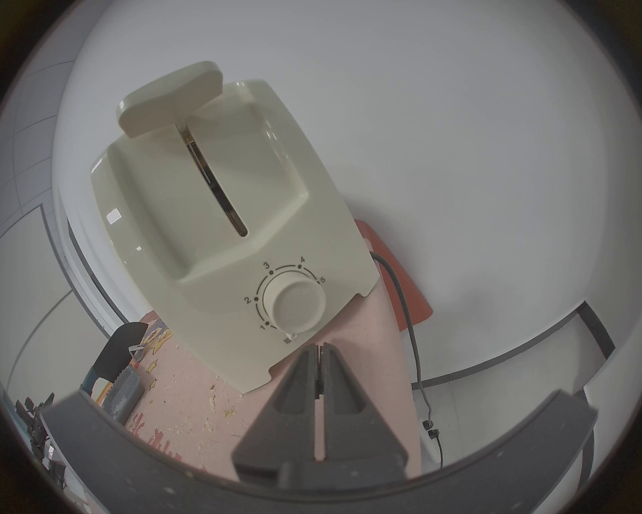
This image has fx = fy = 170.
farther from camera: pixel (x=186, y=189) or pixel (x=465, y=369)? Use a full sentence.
Checking pixel (x=186, y=189) against pixel (x=465, y=369), the farther from the camera turns out to be pixel (x=465, y=369).
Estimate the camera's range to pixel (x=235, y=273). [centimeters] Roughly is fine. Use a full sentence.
By my estimate, pixel (x=235, y=273) is 8 cm from the camera.
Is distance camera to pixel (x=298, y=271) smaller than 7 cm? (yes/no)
no
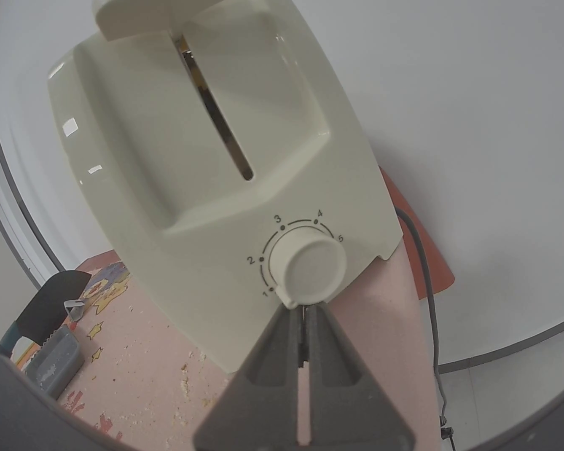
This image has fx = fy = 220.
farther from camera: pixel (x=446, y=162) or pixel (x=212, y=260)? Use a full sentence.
Checking pixel (x=446, y=162) against pixel (x=212, y=260), the farther from the camera turns out to be pixel (x=446, y=162).
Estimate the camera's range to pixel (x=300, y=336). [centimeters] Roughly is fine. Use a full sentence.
By my estimate, pixel (x=300, y=336) is 8 cm from the camera.
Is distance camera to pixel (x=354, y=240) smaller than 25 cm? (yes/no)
yes
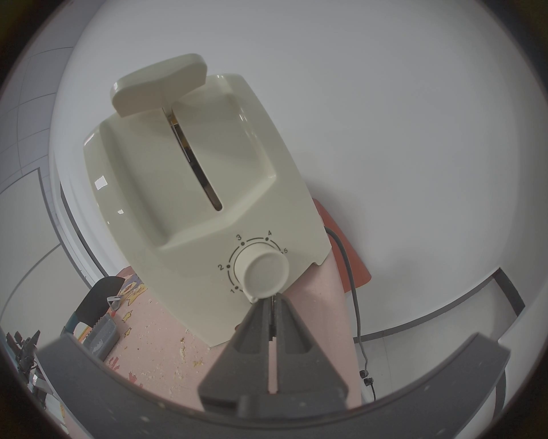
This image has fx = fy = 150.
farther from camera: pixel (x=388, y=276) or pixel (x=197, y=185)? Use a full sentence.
Checking pixel (x=388, y=276) against pixel (x=197, y=185), the farther from the camera turns out to be pixel (x=388, y=276).
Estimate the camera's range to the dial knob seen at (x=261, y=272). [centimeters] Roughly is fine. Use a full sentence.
By my estimate, the dial knob seen at (x=261, y=272) is 8 cm from the camera.
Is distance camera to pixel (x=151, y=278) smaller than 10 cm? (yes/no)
yes
